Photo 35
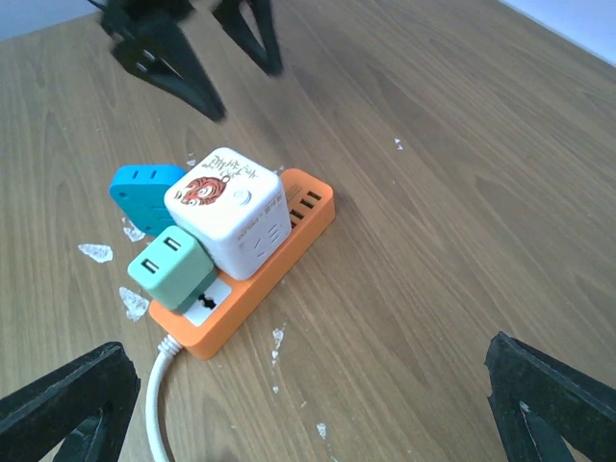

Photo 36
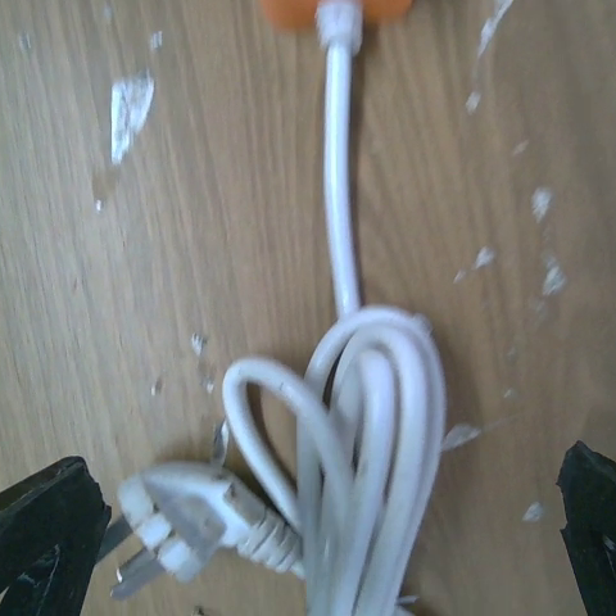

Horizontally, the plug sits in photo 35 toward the left.
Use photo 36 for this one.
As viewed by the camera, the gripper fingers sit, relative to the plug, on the right.
